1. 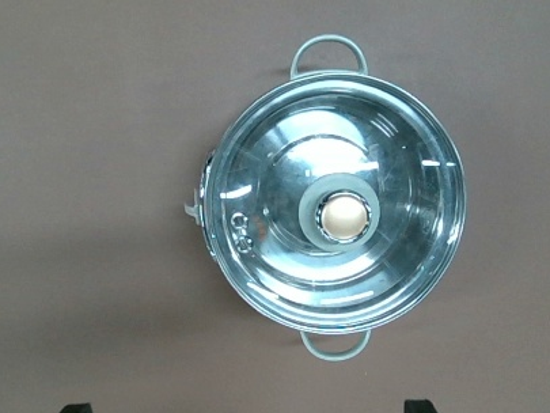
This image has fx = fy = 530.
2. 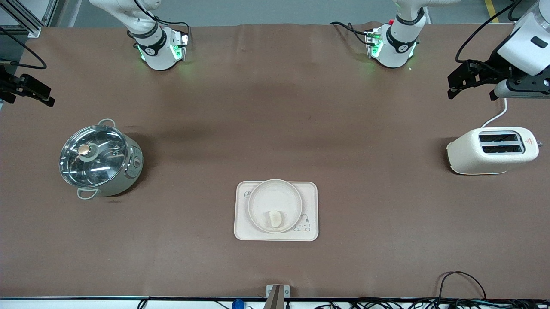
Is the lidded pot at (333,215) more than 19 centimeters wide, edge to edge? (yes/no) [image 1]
Yes
